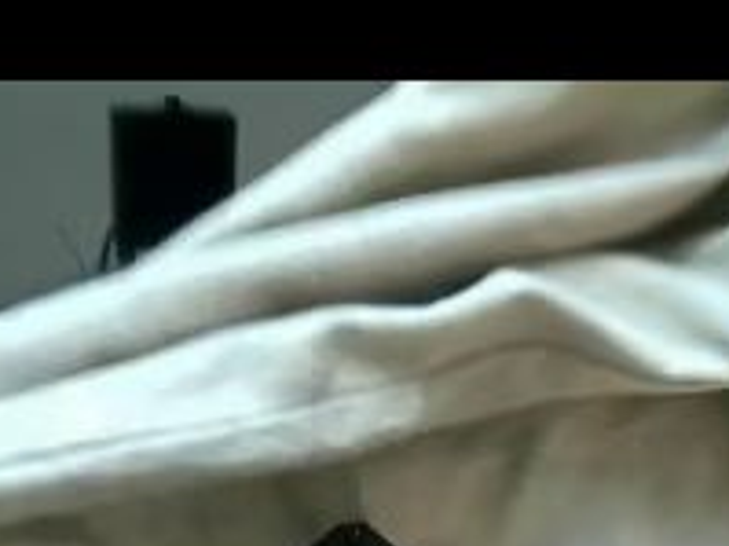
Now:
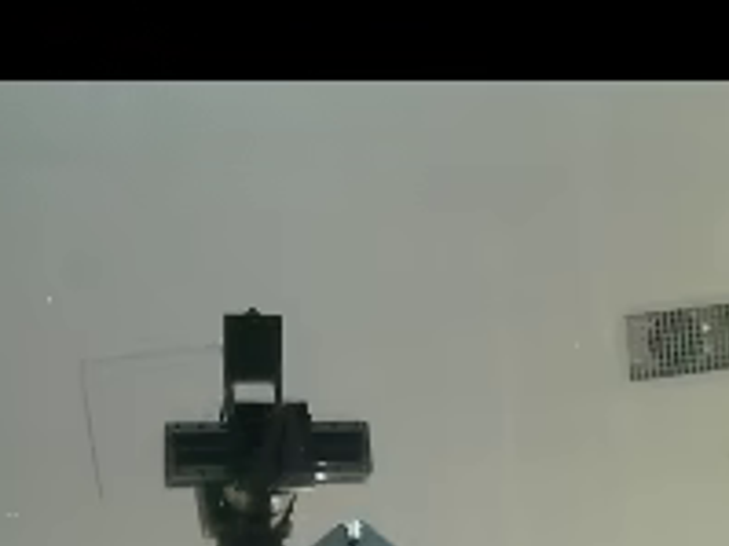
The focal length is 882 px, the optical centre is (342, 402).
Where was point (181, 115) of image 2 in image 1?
out of view
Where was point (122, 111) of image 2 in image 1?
out of view
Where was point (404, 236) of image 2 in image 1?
out of view
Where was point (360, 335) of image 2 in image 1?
out of view
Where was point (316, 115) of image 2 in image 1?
out of view
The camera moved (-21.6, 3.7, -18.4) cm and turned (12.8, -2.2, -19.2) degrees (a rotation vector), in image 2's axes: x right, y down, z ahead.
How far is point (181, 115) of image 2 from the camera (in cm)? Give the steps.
Same point in image 1: out of view, so can't triangulate
Depth by eye ≈ 35.3 cm
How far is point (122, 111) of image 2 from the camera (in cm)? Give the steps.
Same point in image 1: out of view, so can't triangulate
Depth by eye ≈ 35.1 cm
